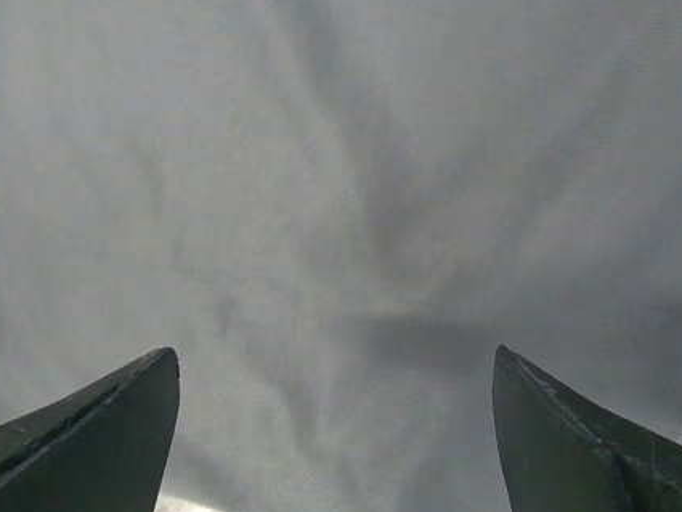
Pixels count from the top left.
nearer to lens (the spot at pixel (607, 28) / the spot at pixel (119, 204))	The spot at pixel (607, 28)
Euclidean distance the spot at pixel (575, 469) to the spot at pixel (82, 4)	198 mm
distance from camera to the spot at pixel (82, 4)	205 mm
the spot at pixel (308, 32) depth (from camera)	185 mm
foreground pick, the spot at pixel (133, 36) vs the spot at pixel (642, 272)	The spot at pixel (642, 272)
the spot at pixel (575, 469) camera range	89 mm
